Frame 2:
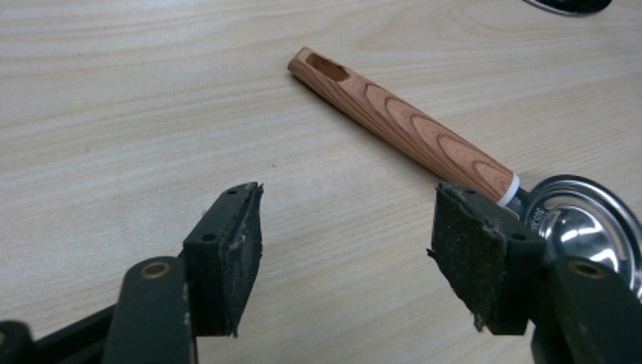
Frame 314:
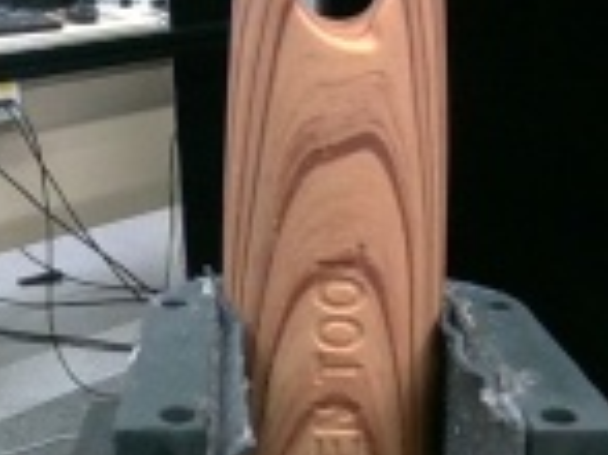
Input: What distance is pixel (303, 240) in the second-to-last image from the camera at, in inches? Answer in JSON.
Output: {"answer_in": 5.5}
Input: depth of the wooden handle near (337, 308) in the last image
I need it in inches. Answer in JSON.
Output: {"answer_in": 3.7}
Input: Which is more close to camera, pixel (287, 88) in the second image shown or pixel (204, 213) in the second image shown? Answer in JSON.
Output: {"answer": "pixel (287, 88) in the second image shown"}
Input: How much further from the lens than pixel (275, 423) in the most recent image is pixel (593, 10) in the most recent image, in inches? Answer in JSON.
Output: {"answer_in": 41.3}
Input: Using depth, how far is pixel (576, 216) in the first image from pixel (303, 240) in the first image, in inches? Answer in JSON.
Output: {"answer_in": 5.8}
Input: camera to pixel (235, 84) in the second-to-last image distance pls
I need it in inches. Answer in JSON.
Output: {"answer_in": 6.1}
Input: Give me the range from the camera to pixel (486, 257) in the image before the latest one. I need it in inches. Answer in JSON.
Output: {"answer_in": 2.9}
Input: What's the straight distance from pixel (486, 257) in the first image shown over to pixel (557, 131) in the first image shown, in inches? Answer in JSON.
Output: {"answer_in": 6.5}
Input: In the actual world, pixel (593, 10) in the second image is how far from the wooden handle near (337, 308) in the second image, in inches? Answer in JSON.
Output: {"answer_in": 45.0}
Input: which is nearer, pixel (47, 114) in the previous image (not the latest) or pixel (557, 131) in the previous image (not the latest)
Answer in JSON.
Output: {"answer": "pixel (47, 114) in the previous image (not the latest)"}
